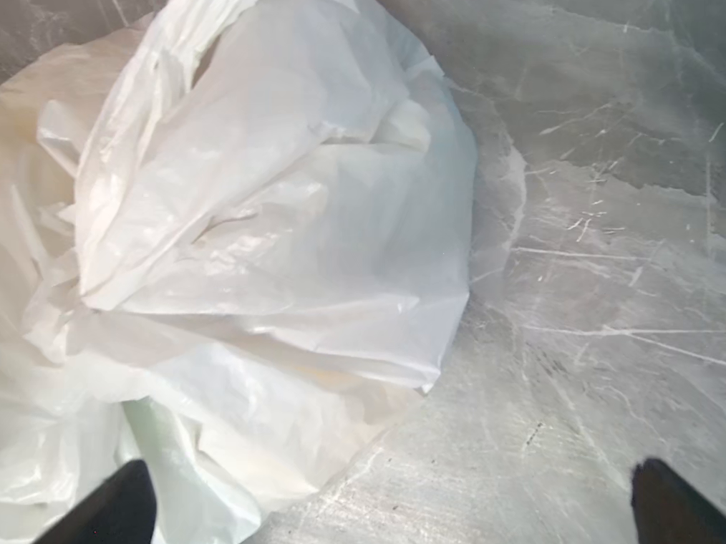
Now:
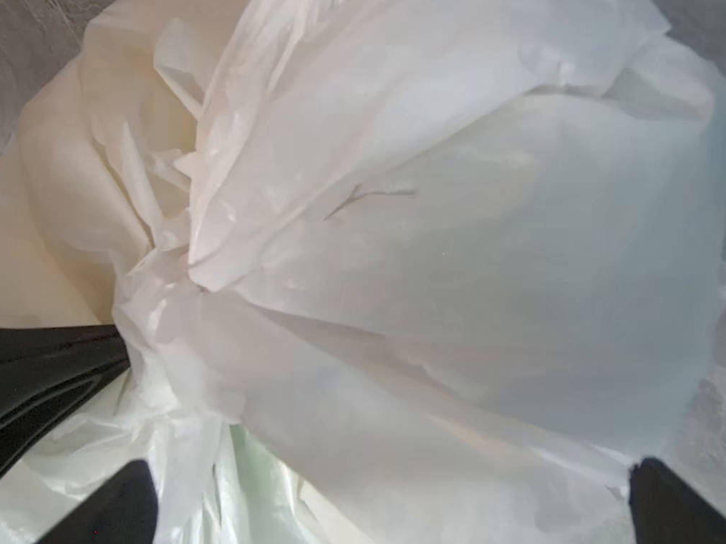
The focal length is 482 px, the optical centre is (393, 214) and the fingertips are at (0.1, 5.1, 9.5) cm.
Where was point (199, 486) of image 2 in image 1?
[107, 462]
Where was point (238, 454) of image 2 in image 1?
[136, 430]
